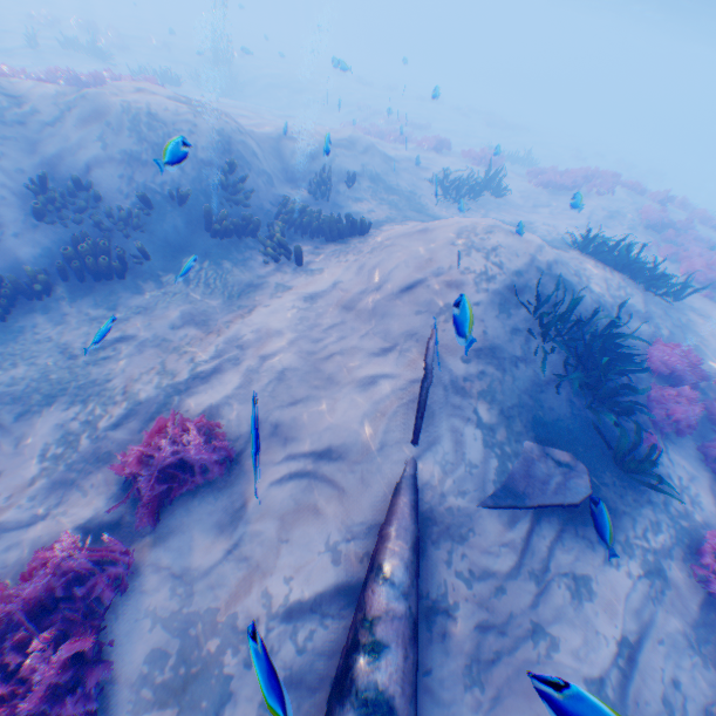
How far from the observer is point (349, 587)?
190 inches

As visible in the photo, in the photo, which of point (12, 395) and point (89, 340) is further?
point (89, 340)

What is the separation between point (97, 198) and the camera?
335 inches

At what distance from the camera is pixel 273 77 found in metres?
33.5

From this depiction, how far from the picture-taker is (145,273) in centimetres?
841

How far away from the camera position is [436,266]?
7596 millimetres

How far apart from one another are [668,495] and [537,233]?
10.5 metres

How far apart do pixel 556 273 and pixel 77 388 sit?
929 centimetres

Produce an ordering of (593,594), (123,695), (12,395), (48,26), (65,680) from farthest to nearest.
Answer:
(48,26)
(12,395)
(593,594)
(123,695)
(65,680)

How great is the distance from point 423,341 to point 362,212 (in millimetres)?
7189

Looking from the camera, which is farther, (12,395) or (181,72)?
(181,72)

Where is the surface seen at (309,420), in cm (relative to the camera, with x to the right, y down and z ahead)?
(-74, 97, 585)

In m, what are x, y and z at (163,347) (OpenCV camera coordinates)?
(-3.52, -0.19, 6.88)

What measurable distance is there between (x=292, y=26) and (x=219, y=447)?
302 feet

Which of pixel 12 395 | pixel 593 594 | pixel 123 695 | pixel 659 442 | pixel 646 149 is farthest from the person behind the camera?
pixel 646 149

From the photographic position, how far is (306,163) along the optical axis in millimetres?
12672

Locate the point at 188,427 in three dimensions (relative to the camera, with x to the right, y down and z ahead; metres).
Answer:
(-2.49, 1.02, 5.55)

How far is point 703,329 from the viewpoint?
1005 centimetres

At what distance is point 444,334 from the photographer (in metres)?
6.69

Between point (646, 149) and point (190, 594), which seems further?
point (646, 149)

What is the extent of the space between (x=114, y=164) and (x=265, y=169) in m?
3.94

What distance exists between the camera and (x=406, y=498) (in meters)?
5.11

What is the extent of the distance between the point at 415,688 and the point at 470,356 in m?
4.60
